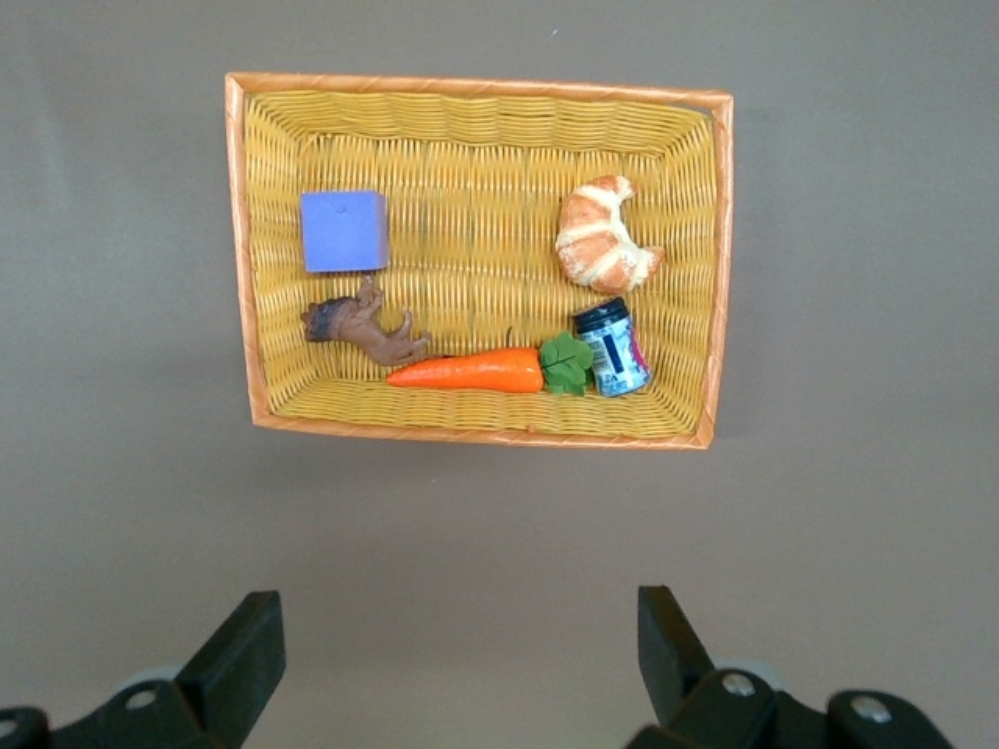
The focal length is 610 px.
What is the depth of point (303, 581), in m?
0.59
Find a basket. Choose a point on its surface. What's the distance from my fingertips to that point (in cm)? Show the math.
Where the fingertips would meet: at (463, 596), depth ≈ 16.4 cm
Basket: at (473, 163), depth ≈ 52.8 cm
Forward = object depth - fingertip depth = 52.8 - 16.4 = 36.4 cm
Right of the fingertips ≈ -1.5 cm
Down from the fingertips ≈ -24.7 cm
Distance = sqrt(forward^2 + right^2 + down^2) = sqrt(36.4^2 + (-1.5)^2 + (-24.7)^2) = 44.0 cm
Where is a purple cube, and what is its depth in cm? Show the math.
Position in the image: (345, 225)
Edges: (301, 232), (385, 230)
Span in pixels = sqrt((385 - 301)^2 + (232 - 230)^2) = 84 px
True span ≈ 6.6 cm
Depth = focal length * true span / span in pixels = 610 * 6.6 / 84 = 47.9 cm
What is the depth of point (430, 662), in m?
0.60
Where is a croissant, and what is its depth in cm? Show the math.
Position in the image: (601, 258)
Edges: (577, 187), (629, 290)
Span in pixels = sqrt((629 - 577)^2 + (290 - 187)^2) = 115 px
True span ≈ 9.7 cm
Depth = focal length * true span / span in pixels = 610 * 9.7 / 115 = 51.5 cm
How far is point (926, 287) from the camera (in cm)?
53.9
